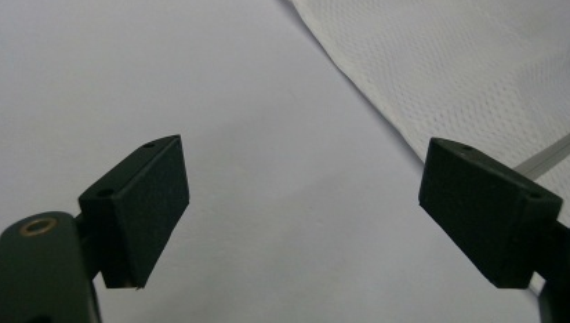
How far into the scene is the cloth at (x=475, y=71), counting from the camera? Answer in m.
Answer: About 0.256 meters
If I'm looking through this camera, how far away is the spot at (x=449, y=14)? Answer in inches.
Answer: About 11.8 inches
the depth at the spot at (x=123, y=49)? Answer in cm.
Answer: About 23.1 centimeters
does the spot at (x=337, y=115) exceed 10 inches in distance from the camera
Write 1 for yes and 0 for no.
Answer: 0
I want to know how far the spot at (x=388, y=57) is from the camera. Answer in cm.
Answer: About 25.5 centimeters
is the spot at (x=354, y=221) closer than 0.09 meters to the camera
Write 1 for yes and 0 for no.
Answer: 0
